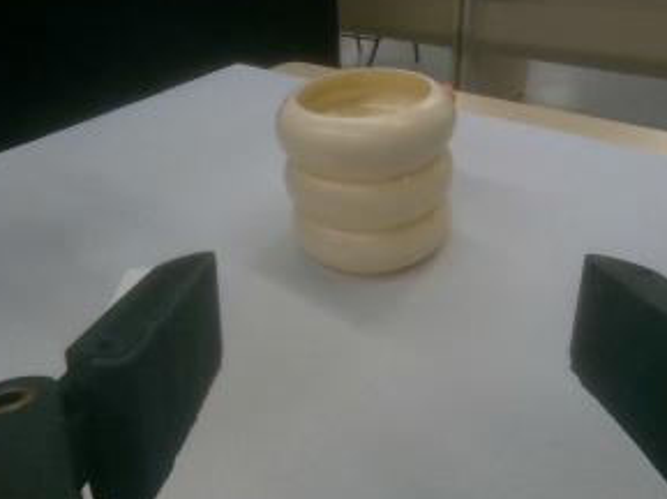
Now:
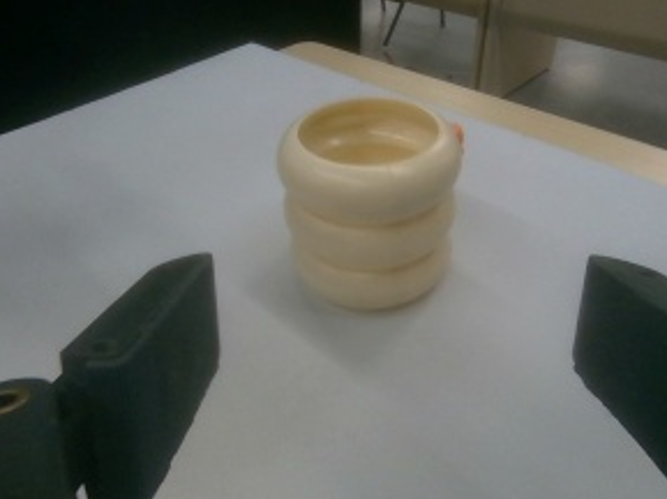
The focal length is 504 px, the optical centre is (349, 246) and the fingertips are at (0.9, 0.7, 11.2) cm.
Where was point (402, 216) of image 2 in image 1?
[402, 168]
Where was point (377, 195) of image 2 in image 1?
[376, 144]
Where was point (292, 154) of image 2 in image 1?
[290, 118]
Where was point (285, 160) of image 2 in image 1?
[283, 124]
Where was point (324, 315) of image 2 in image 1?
[328, 282]
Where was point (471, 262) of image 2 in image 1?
[473, 228]
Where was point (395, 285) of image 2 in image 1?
[399, 245]
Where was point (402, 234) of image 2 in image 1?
[403, 188]
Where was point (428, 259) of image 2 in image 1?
[429, 218]
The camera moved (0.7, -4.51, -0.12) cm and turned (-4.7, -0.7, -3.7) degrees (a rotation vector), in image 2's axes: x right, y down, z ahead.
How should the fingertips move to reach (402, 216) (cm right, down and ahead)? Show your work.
Match in image 1: (402, 168)
Lens distortion: small
With the camera's turn undone = (402, 168) rotated by (4.7, 0.7, 3.7) degrees = (415, 129)
Parallax in y = 129 - 216 = -87 px
Pixels from centre = 129 - 246 = -117 px
Depth = (focal length * move down - pixels from centre * move ahead) / parallax = (504 * (-4.51) - (-117) * (-0.12)) / (-87) = (-2273.04 - 14.04) / (-87) = -2287.08 / (-87) = 26.3 cm
Right of the camera = (x - centre x) * depth / focal length = (402 - 349) * 26.3 / 504 = 2.8 cm
Down from the camera = (y - centre y) * depth / focal length = (216 - 246) * 26.3 / 504 = -1.6 cm
Offset = (right, down, depth) - fingertips = (2.8, -1.6, 26.3) - (0.9, 0.7, 11.2) = (1.9, -2.3, 15.1) cm
Between the fingers? no
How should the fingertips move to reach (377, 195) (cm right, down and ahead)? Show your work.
Match in image 1: (376, 144)
Lens distortion: small
With the camera's turn undone = (376, 144) rotated by (4.7, 0.7, 3.7) degrees = (391, 102)
Parallax in y = 102 - 195 = -93 px
Pixels from centre = 102 - 246 = -144 px
Depth = (focal length * move down - pixels from centre * move ahead) / parallax = (504 * (-4.51) - (-144) * (-0.12)) / (-93) = (-2273.04 - 17.28) / (-93) = -2290.32 / (-93) = 24.6 cm
Right of the camera = (x - centre x) * depth / focal length = (377 - 349) * 24.6 / 504 = 1.4 cm
Down from the camera = (y - centre y) * depth / focal length = (195 - 246) * 24.6 / 504 = -2.5 cm
Offset = (right, down, depth) - fingertips = (1.4, -2.5, 24.6) - (0.9, 0.7, 11.2) = (0.5, -3.2, 13.4) cm
Between the fingers? no
